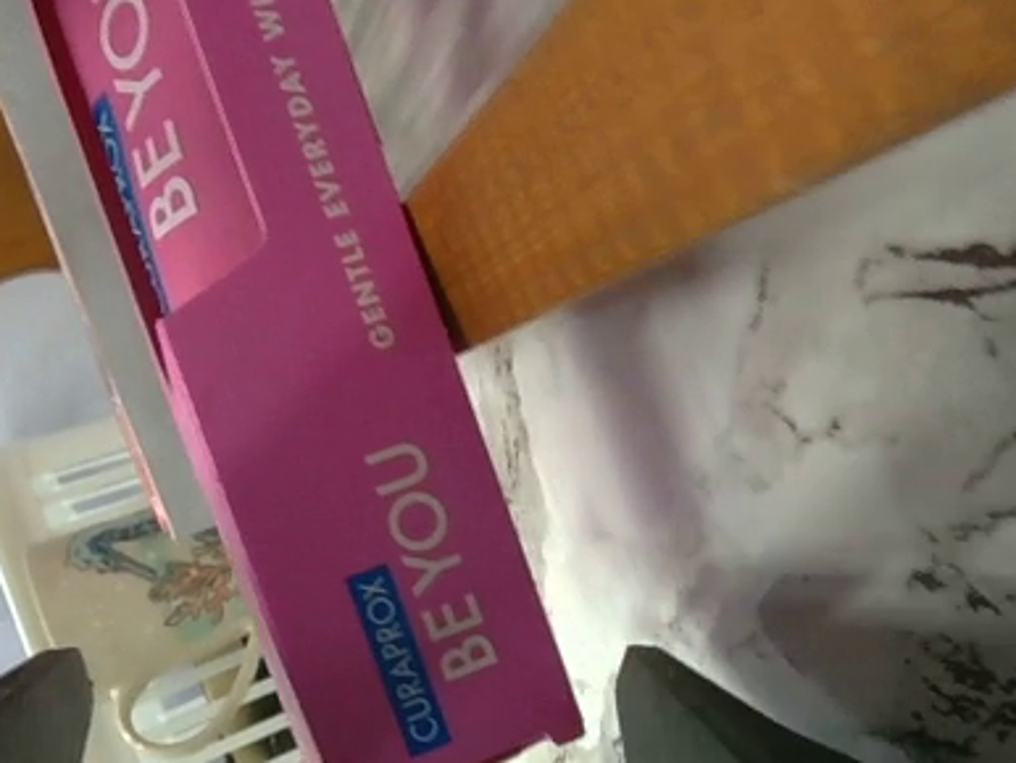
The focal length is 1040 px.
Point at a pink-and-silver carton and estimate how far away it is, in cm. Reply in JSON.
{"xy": [201, 56], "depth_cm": 12.0}
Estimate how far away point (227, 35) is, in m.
0.119
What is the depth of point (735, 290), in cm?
11.0
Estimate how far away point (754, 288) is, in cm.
10.7
